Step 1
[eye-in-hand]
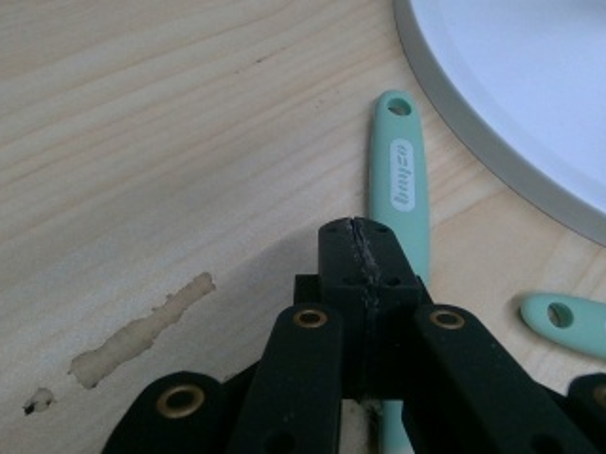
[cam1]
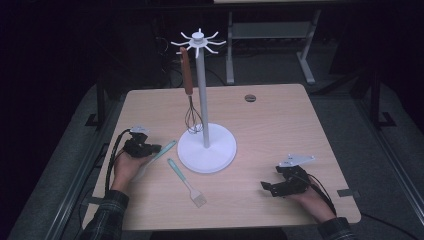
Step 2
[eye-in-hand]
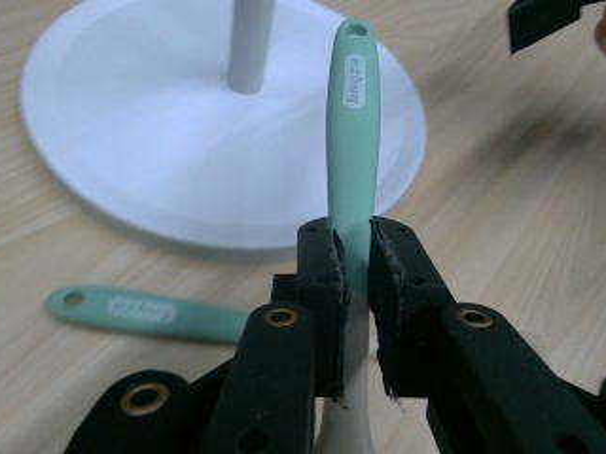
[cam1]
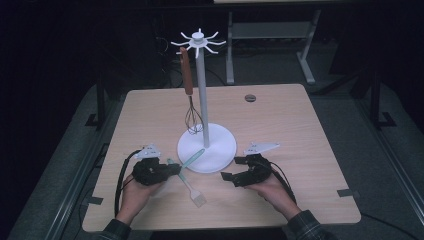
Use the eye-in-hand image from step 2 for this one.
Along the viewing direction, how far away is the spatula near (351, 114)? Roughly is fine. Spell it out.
Eleven centimetres.

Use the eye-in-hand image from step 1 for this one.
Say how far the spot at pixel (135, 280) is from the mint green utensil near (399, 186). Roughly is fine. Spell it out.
Eight centimetres.

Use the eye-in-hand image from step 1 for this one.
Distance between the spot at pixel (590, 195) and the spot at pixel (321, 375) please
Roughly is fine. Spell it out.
Eleven centimetres.

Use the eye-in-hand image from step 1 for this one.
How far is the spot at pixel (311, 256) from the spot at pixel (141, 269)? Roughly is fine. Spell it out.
Five centimetres.

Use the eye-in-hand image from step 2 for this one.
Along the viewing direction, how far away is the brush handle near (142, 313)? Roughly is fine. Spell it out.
Fifteen centimetres.

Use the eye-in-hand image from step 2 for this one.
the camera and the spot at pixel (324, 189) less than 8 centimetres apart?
No.

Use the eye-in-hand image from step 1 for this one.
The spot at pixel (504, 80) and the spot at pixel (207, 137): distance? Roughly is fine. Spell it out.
Ten centimetres.

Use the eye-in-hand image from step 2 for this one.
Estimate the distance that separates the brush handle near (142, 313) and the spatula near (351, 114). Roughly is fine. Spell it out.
Ten centimetres.

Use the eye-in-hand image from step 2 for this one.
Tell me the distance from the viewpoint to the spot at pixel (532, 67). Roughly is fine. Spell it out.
Thirty-two centimetres.

